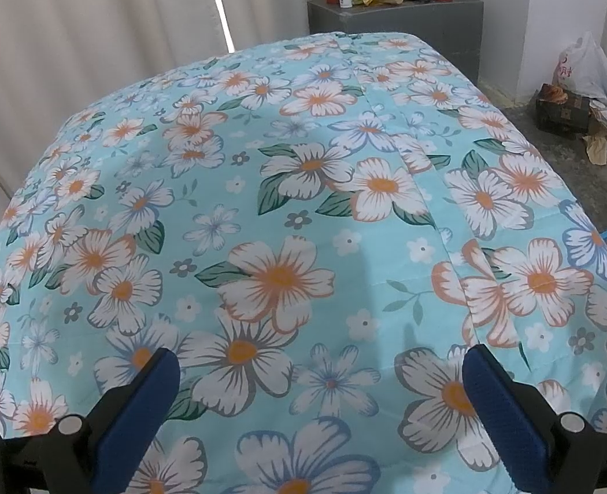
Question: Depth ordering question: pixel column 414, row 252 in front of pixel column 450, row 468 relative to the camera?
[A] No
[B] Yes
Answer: A

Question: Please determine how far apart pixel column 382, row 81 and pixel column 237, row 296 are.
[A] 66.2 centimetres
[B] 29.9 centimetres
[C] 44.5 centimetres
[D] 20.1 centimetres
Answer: B

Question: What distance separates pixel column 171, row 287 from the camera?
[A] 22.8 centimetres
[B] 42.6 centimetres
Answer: A

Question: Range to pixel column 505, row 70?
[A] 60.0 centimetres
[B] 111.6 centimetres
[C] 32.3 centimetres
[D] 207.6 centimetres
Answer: B

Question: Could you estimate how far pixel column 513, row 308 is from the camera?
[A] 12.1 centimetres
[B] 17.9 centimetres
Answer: B

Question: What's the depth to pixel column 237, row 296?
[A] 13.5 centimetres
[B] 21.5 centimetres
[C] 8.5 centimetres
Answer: B

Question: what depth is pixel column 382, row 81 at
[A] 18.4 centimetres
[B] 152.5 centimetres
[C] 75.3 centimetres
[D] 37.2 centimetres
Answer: D

